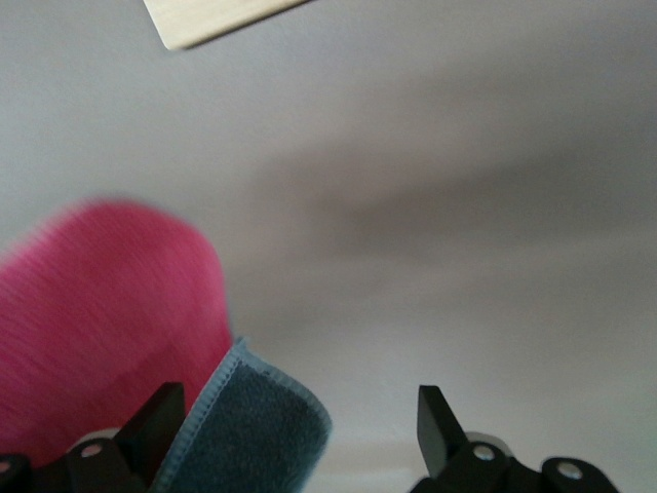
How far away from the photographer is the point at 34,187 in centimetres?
37.8

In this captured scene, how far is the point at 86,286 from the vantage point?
0.178m

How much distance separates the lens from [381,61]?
29.0 cm

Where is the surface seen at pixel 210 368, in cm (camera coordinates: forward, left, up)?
(19.4, 5.9, -5.9)

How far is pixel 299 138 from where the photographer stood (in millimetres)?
324

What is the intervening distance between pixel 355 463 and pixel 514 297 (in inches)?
12.28

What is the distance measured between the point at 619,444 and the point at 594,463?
4.1 centimetres

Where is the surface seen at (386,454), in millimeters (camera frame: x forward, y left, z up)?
(501, -70, -262)

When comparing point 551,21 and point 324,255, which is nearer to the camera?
point 551,21

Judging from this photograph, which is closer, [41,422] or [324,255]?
[41,422]

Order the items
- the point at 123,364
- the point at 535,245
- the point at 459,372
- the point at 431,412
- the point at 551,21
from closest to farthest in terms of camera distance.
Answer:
the point at 431,412
the point at 123,364
the point at 551,21
the point at 535,245
the point at 459,372

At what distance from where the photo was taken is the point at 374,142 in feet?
1.043

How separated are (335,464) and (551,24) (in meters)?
0.529

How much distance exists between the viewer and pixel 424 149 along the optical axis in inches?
12.43

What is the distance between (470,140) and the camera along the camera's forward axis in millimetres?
308

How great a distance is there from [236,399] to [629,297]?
0.366 m

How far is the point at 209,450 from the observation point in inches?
5.54
